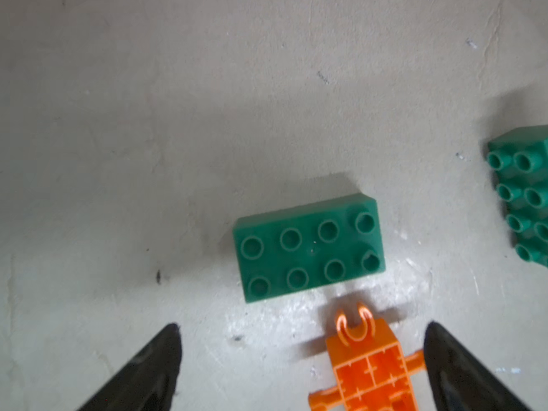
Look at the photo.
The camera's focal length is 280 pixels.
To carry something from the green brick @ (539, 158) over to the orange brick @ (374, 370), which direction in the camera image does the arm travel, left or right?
Left

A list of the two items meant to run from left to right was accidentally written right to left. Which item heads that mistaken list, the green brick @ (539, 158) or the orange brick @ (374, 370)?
The green brick

